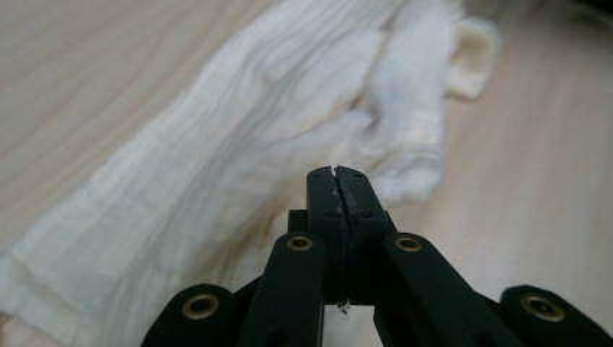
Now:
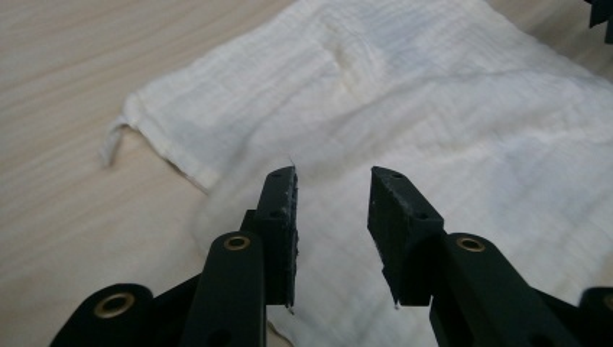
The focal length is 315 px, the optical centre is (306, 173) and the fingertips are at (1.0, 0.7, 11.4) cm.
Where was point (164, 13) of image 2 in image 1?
[38, 104]
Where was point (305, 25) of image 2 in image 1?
[236, 84]
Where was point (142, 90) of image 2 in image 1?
[18, 246]
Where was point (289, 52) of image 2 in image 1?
[223, 130]
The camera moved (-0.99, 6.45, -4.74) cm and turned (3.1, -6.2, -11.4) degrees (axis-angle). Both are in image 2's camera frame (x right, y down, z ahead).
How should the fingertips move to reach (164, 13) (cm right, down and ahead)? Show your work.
Same point in image 1: (38, 104)
Lens distortion: small
With the camera's turn undone = (38, 104) rotated by (-3.1, 6.2, 11.4) degrees = (110, 83)
Shift in y = 83 - 13 = 70 px
Pixels from centre = 83 - 173 = -90 px
Depth = (focal length × move down - pixels from centre × move ahead) / shift = (315 × 6.45 - (-90) × (-4.74)) / 70 = (2031.75 - 426.6) / 70 = 1605.15 / 70 = 22.9 cm
Right of the camera ≈ -10.5 cm
Down from the camera ≈ -11.8 cm
From the fingertips = (right, down, depth) - fingertips = (-10.5, -11.8, 22.9) - (1.0, 0.7, 11.4) = (-11.5, -12.5, 11.5) cm
Between the fingers? no
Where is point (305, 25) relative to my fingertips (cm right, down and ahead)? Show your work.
Same point in image 1: (236, 84)
Lens distortion: small
With the camera's turn undone = (236, 84) rotated by (-3.1, 6.2, 11.4) degrees = (288, 95)
Shift in y = 95 - 25 = 70 px
Pixels from centre = 95 - 173 = -78 px
Depth = (focal length × move down - pixels from centre × move ahead) / shift = (315 × 6.45 - (-78) × (-4.74)) / 70 = (2031.75 - 369.72) / 70 = 1662.03 / 70 = 23.7 cm
Right of the camera ≈ -0.1 cm
Down from the camera ≈ -11.3 cm
From the fingertips = (right, down, depth) - fingertips = (-0.1, -11.3, 23.7) - (1.0, 0.7, 11.4) = (-1.1, -12.0, 12.3) cm
Between the fingers? no
